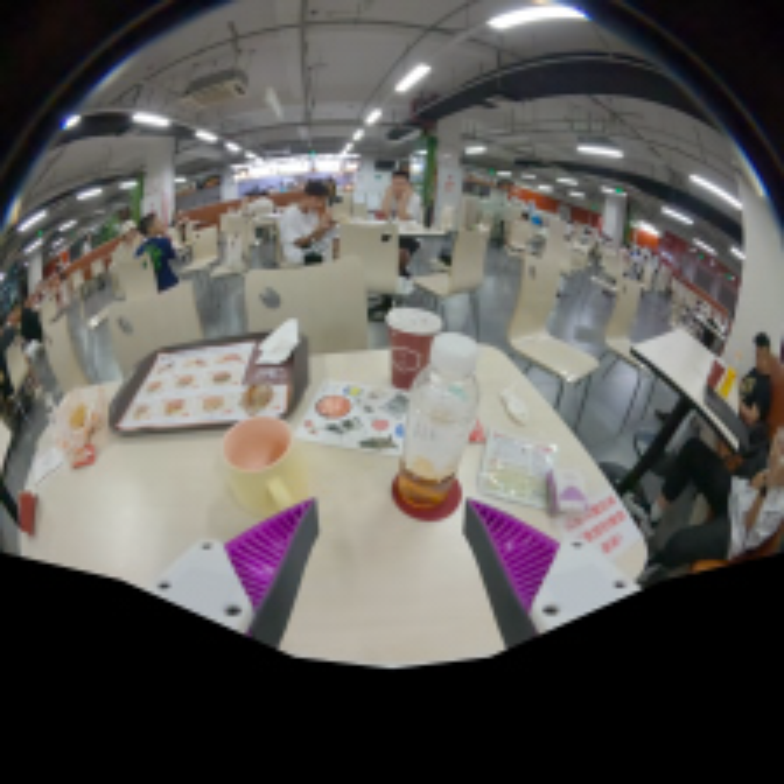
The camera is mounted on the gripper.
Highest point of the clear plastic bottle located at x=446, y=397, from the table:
20.7 centimeters
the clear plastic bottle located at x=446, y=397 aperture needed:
5.8 centimeters
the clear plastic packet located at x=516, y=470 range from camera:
40.1 centimeters
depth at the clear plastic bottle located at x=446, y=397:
25.8 centimeters
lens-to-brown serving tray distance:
54.6 centimeters
